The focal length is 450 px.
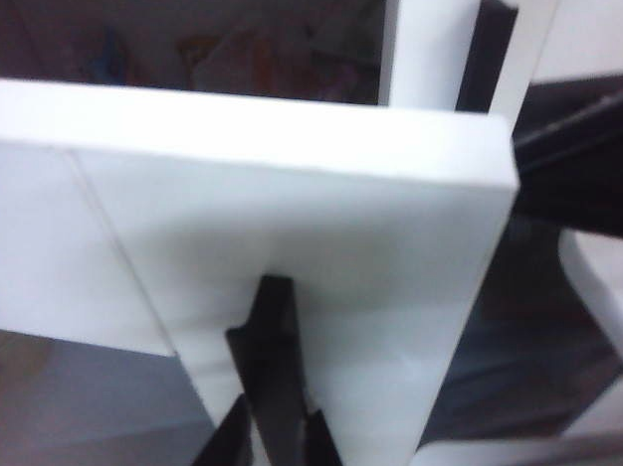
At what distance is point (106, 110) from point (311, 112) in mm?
30

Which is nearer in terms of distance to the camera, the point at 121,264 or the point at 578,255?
the point at 121,264

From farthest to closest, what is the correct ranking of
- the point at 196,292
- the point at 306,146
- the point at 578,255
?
the point at 578,255 → the point at 196,292 → the point at 306,146

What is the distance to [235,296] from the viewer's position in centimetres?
8.3

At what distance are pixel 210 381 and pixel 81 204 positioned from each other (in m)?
0.056

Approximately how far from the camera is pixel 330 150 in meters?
0.062

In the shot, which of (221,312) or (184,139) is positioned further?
(221,312)

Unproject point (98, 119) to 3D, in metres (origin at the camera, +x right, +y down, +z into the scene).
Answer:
(-0.030, -0.016, 0.065)

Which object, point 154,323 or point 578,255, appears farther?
point 578,255

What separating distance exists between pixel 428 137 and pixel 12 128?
58mm

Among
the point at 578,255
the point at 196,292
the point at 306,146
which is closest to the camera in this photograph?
the point at 306,146

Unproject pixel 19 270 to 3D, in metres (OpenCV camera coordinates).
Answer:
(-0.054, 0.007, 0.085)

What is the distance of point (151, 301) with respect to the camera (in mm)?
87

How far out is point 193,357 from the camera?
101mm

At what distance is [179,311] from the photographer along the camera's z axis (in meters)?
0.088

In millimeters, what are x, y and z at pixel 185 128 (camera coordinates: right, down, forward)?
(-18, -15, 64)

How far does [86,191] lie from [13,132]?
0.012 m

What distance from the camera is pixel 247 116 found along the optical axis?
6.6 centimetres

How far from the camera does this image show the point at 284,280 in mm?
77

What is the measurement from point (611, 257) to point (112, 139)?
0.182m

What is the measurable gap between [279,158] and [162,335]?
54mm

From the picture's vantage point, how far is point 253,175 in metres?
0.062

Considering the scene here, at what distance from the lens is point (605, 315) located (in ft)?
0.522
